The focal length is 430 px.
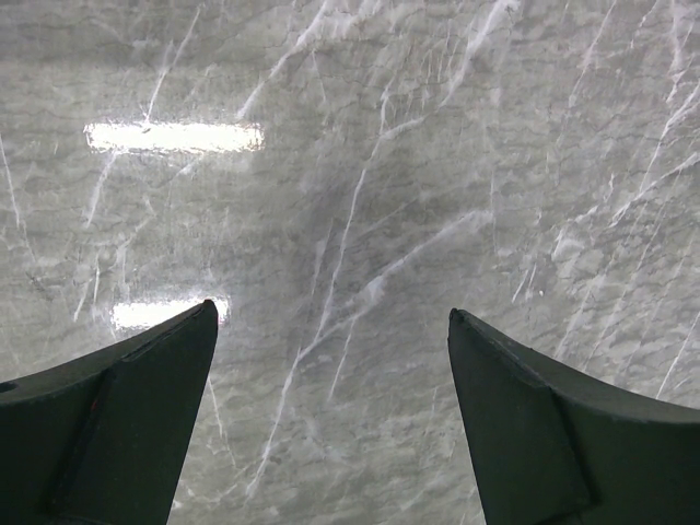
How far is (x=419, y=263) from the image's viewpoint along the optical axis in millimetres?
278

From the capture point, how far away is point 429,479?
316 mm

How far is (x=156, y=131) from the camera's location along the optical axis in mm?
234

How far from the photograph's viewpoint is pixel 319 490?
30.1cm

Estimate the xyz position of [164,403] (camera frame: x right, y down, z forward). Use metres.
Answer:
(-0.047, 0.035, 0.109)

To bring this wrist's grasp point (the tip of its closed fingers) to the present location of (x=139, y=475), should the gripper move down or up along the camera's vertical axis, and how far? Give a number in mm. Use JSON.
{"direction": "down", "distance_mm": 30}

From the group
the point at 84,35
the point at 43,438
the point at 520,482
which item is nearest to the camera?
the point at 43,438

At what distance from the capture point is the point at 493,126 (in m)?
0.268

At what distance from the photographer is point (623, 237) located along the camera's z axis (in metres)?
0.302

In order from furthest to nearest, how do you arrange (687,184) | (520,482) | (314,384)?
(687,184) > (314,384) > (520,482)

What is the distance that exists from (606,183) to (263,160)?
23.0cm

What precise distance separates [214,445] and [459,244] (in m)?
0.208

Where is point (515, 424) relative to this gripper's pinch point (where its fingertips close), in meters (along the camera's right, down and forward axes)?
(0.041, 0.016, -0.059)

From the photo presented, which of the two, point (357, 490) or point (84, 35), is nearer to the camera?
point (84, 35)

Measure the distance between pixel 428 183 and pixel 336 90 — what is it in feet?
0.257

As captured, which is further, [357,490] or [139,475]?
[357,490]

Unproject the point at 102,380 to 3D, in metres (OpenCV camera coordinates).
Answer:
(-0.048, 0.022, 0.083)

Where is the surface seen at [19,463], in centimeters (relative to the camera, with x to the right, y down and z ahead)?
(-4.8, 2.9, 6.2)

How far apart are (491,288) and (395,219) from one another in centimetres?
8.4

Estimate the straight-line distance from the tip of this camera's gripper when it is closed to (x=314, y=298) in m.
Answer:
0.122

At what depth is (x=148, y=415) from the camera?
0.328 ft

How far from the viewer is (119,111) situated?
0.228 metres

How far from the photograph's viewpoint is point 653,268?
0.313 m

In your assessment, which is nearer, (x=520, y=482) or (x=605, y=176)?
(x=520, y=482)

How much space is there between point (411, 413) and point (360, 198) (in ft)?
0.509

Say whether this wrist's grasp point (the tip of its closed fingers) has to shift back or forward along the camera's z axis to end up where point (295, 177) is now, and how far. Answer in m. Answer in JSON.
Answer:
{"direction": "forward", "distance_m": 0.103}

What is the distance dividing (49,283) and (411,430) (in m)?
0.248
